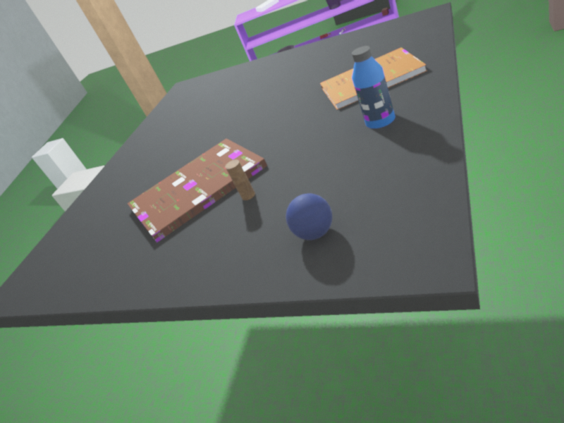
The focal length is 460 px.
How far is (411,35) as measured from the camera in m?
1.06

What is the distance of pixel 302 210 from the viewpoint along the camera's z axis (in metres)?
0.60

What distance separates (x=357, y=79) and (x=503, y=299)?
3.288 ft

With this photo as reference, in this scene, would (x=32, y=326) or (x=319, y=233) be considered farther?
(x=32, y=326)

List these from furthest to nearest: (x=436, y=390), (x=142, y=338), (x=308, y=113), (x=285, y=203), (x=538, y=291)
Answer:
(x=142, y=338)
(x=538, y=291)
(x=436, y=390)
(x=308, y=113)
(x=285, y=203)

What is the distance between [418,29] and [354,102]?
31.3 centimetres

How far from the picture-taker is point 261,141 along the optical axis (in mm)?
933

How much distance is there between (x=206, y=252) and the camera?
712 millimetres

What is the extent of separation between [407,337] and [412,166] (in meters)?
0.92

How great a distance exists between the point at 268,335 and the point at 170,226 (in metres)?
0.99

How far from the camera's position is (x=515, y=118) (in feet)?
6.92

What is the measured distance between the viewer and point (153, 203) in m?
0.87

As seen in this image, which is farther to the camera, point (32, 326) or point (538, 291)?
point (538, 291)

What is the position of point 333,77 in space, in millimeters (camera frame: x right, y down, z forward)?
(113, -290, 1010)

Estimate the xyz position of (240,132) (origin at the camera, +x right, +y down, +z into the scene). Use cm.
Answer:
(-8.9, -17.1, 100.5)

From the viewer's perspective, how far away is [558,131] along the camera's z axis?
6.345ft

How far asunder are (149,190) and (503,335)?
3.535ft

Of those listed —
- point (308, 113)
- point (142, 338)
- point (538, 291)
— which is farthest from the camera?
point (142, 338)

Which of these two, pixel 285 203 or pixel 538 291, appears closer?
pixel 285 203

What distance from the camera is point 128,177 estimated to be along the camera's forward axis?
1.04 metres

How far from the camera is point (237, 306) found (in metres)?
0.60

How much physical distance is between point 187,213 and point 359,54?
15.24 inches

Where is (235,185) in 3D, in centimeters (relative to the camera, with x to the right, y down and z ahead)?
(-7.6, -4.4, 77.0)
